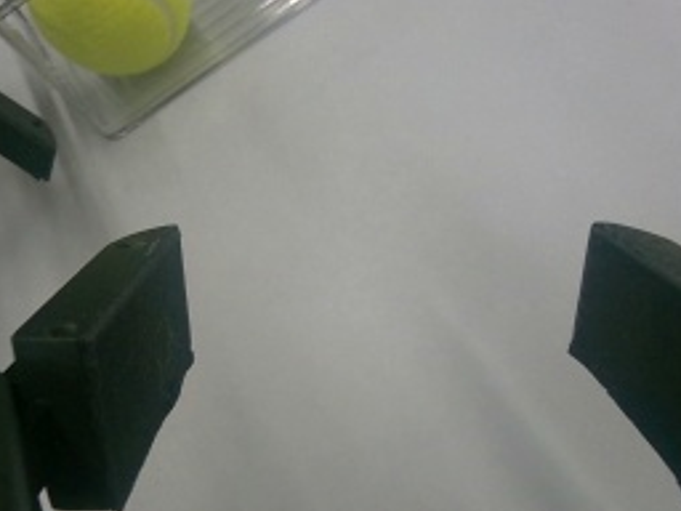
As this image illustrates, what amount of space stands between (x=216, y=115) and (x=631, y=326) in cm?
20.8

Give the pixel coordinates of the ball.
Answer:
(110,3)

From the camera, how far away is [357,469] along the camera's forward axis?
0.557ft

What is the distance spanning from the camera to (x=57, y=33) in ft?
0.755

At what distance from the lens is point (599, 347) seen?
97 millimetres

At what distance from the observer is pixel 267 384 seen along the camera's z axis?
19.1 centimetres

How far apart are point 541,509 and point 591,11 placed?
18.2cm

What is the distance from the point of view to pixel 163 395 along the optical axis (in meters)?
0.091

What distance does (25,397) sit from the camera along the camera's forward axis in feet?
0.234

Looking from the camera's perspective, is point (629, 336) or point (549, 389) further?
point (549, 389)

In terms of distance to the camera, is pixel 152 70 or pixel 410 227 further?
pixel 152 70

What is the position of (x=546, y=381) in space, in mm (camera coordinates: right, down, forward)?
(60, 37, 166)

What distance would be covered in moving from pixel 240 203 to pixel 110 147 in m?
0.082

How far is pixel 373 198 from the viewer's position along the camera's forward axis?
0.213 meters

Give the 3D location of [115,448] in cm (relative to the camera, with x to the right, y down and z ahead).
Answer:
(-2.9, 2.5, 7.5)

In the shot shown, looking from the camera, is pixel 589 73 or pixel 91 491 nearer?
pixel 91 491

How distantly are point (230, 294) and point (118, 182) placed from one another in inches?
3.40

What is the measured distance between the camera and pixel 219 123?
0.255 m
